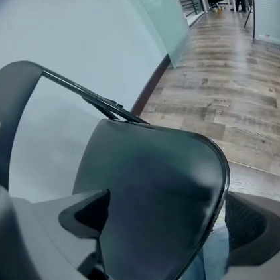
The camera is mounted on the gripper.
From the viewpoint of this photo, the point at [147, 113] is 820 millimetres away.
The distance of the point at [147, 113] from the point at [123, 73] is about 354 millimetres.
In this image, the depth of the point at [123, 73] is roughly 657 millimetres.
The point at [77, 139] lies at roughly 562 millimetres from the camera.
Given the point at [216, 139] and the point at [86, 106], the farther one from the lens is the point at [86, 106].
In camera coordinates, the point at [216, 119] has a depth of 471 millimetres.
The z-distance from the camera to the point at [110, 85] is 625 millimetres.
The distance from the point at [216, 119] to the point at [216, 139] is 129 millimetres.
